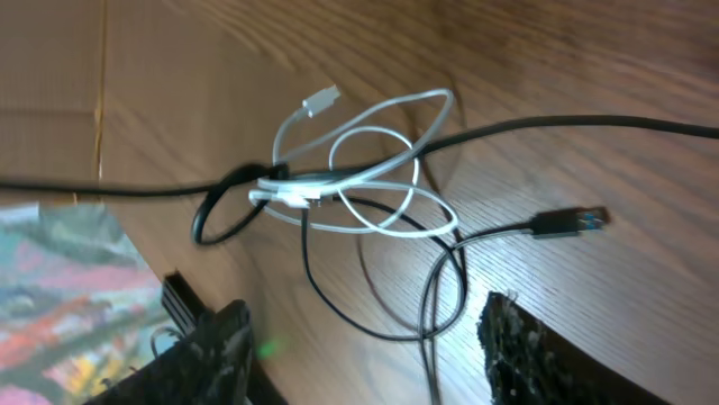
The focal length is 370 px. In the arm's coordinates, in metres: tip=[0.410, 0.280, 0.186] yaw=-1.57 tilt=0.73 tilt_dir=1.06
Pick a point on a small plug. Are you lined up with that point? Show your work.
Small plug: pixel (563, 223)
Going straight down, the gripper lands at: (530, 231)
Error right in the picture ≈ 0.019 m
Error up in the picture ≈ 0.008 m
Picture right, in the arm's axes = (cos(yaw), sin(yaw)) = (cos(-1.57), sin(-1.57)) = (0.001, -1.000)
Picture up, in the arm's axes = (-sin(yaw), cos(yaw)) = (1.000, 0.001)
Move = error right × picture right + error up × picture up = 0.019 × (0.001, -1.000) + 0.008 × (1.000, 0.001) = (0.008, -0.019) m
Target = tip + move = (0.410, 0.280) + (0.008, -0.019) = (0.418, 0.261) m
Distance to move = √(0.008² + (-0.019)²) = 0.021 m
Lined up (within 0.02 m)? 0.021 ≥ 0.02, so no
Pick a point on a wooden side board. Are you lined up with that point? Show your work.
Wooden side board: pixel (218, 62)
Going straight down, the gripper lands at: (530, 231)
Error right in the picture ≈ -0.360 m
Error up in the picture ≈ 0.168 m
Picture right, in the arm's axes = (cos(yaw), sin(yaw)) = (cos(-1.57), sin(-1.57)) = (0.001, -1.000)
Picture up, in the arm's axes = (-sin(yaw), cos(yaw)) = (1.000, 0.001)
Move = error right × picture right + error up × picture up = -0.360 × (0.001, -1.000) + 0.168 × (1.000, 0.001) = (0.168, 0.360) m
Target = tip + move = (0.410, 0.280) + (0.168, 0.360) = (0.578, 0.640) m
Distance to move = √(0.168² + 0.360²) = 0.397 m
Lined up (within 0.02 m)? 0.397 ≥ 0.02, so no
